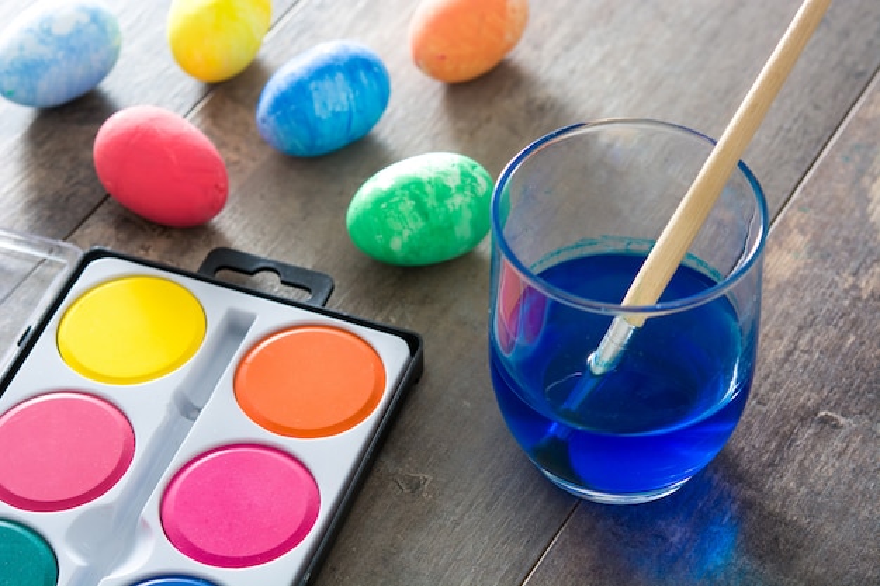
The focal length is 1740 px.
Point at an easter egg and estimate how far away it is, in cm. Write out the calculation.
Position in the image: (422, 210)
Opposite edges: (349, 231), (491, 189)
Span in the image = sqrt((491 - 349)**2 + (231 - 189)**2) = 148 px
Physical span ~ 5.3 cm
Distance from the camera = focal length * physical span / span in the image = 1740 * 5.3 / 148 = 62.3 cm
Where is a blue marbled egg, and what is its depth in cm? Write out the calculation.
Position in the image: (324, 99)
Opposite edges: (260, 134), (383, 65)
Span in the image = sqrt((383 - 260)**2 + (134 - 65)**2) = 141 px
Physical span ~ 5.3 cm
Distance from the camera = focal length * physical span / span in the image = 1740 * 5.3 / 141 = 65.4 cm
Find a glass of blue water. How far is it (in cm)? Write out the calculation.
Position in the image: (585, 285)
Opposite edges: (616, 120), (627, 502)
Span in the image = sqrt((627 - 616)**2 + (502 - 120)**2) = 382 px
Physical span ~ 12.0 cm
Distance from the camera = focal length * physical span / span in the image = 1740 * 12.0 / 382 = 54.7 cm
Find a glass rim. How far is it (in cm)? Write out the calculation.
Position in the image: (619, 307)
Opposite edges: (492, 203), (762, 248)
Span in the image = sqrt((762 - 492)**2 + (248 - 203)**2) = 274 px
Physical span ~ 7.9 cm
Distance from the camera = focal length * physical span / span in the image = 1740 * 7.9 / 274 = 50.2 cm
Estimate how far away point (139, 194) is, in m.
0.64
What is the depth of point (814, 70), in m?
0.69
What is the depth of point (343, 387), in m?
0.59
